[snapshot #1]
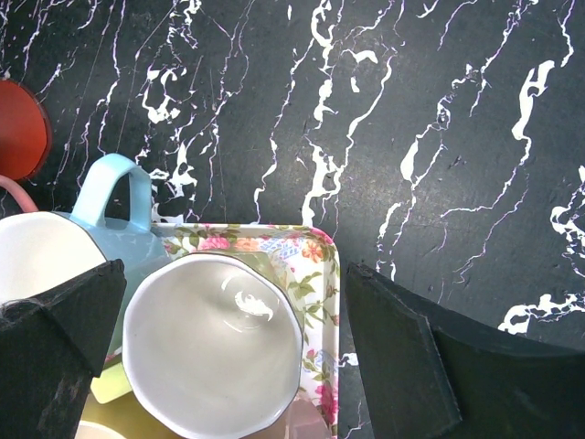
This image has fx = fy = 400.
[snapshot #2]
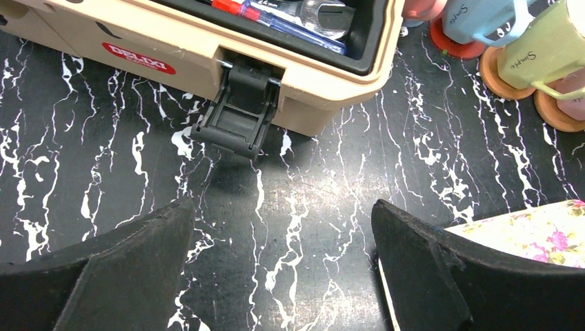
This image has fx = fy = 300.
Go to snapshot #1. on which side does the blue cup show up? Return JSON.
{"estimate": "left"}
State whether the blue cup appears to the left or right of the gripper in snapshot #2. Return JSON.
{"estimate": "right"}
